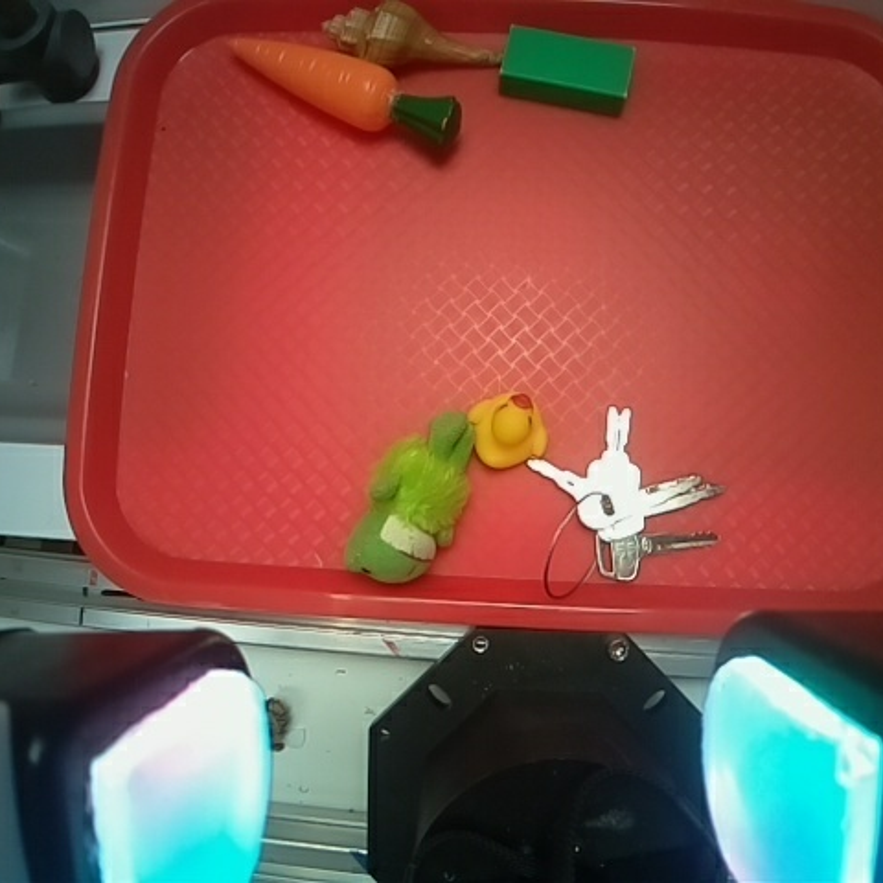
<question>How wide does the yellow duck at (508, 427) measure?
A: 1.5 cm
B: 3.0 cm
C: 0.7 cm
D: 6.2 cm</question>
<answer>B</answer>
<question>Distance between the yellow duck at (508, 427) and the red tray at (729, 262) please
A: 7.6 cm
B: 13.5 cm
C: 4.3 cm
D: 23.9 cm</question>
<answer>B</answer>
